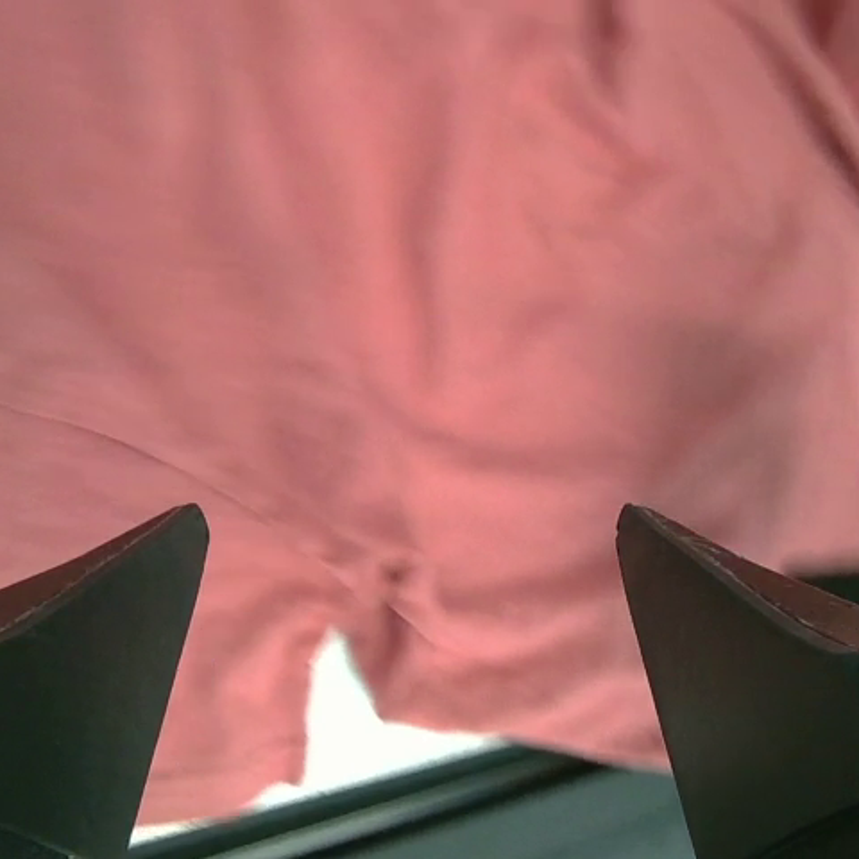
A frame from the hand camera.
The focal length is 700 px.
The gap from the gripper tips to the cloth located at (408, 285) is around 4.5 in.
